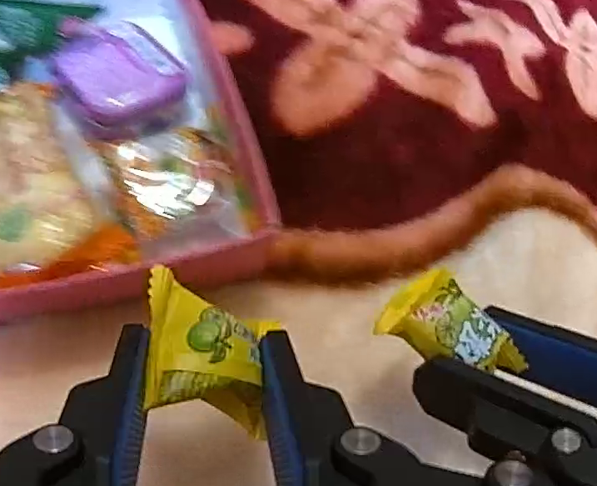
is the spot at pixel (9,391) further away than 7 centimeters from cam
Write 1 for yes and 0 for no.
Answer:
1
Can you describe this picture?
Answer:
Black gripper jaws hold a small yellow wrapped item, with another yellow wrapped item at a second black gripper on the right, near a pink box of packaged items and a dark red patterned fabric.
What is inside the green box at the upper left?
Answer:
The box is pink, not green, and it holds various packaged items, including a purple one.
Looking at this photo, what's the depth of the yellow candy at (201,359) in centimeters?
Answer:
Approximately 10.8 centimeters
